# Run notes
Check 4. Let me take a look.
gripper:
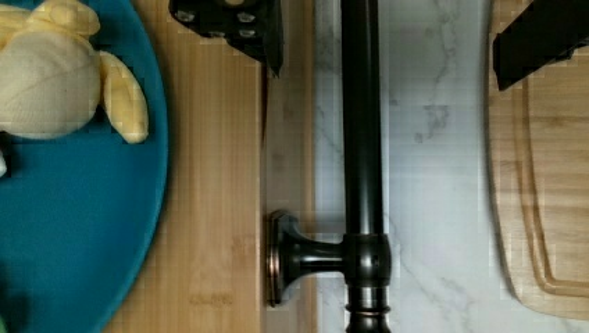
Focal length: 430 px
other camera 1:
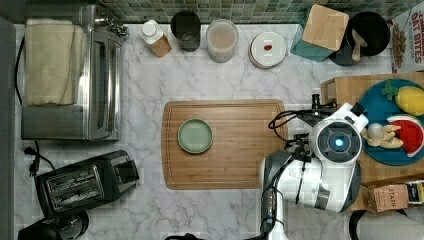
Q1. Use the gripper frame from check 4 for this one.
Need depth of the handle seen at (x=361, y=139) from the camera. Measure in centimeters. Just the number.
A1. 24.1

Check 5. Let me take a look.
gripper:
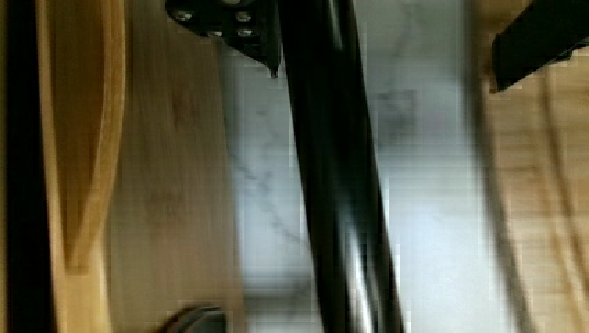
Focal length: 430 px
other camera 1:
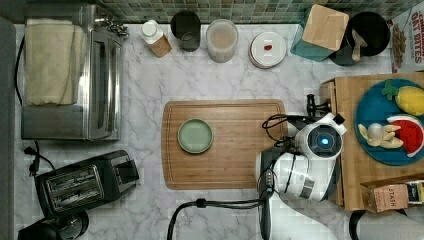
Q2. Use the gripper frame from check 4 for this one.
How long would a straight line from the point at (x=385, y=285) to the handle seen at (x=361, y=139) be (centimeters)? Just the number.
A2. 8.1

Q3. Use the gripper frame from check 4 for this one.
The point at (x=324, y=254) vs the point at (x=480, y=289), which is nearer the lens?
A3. point at (x=324, y=254)

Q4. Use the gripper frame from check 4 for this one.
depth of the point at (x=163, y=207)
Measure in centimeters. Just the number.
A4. 22.1

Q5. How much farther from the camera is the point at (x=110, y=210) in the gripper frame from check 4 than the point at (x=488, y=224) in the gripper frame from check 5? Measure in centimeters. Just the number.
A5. 3.2

